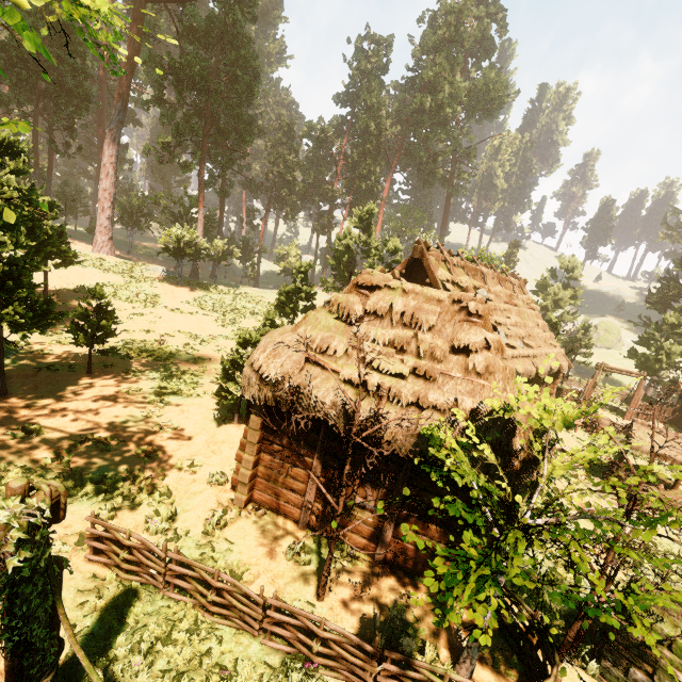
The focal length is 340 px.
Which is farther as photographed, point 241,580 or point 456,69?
point 456,69

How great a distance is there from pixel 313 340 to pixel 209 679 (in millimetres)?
6076

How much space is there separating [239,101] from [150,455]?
38774 millimetres

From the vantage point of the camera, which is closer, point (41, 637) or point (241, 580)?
point (41, 637)

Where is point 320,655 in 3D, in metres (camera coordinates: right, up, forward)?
(-0.36, -5.43, 5.88)

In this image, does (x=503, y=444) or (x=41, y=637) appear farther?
(x=503, y=444)

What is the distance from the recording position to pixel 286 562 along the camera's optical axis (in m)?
7.64

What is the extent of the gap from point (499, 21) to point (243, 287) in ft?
197

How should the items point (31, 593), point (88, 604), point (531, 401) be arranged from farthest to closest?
point (88, 604), point (531, 401), point (31, 593)

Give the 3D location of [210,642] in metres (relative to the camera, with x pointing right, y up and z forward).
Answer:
(-2.21, -5.10, 5.77)

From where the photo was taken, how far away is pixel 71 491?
8398 millimetres

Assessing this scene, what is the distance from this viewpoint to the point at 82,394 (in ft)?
41.1

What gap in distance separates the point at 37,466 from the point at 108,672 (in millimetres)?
6199

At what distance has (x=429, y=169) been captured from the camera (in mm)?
52719

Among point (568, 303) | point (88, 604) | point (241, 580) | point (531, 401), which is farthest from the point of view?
point (568, 303)

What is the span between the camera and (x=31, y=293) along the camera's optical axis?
1182 cm

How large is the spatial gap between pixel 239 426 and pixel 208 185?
120ft

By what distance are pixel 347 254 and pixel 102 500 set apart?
27.2 meters

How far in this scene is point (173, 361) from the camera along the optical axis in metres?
17.2

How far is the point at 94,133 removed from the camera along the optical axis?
5703 centimetres

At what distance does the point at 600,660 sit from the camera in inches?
258

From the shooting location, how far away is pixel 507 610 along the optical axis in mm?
6891

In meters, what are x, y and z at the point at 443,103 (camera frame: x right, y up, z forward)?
(14.26, 32.88, 47.28)
